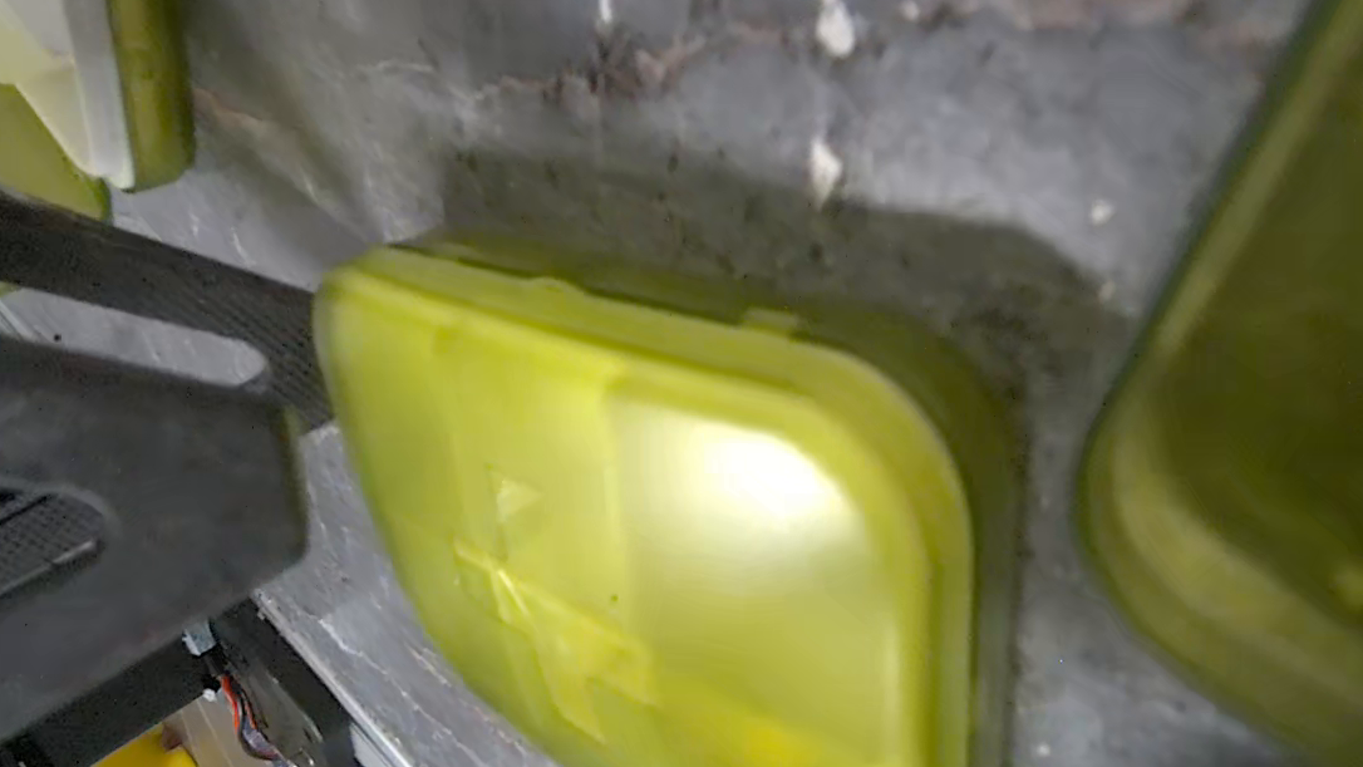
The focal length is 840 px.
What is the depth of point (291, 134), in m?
0.148
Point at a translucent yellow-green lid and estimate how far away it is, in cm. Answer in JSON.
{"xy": [678, 520], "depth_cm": 8.3}
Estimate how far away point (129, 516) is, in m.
0.083
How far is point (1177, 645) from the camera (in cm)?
7.8
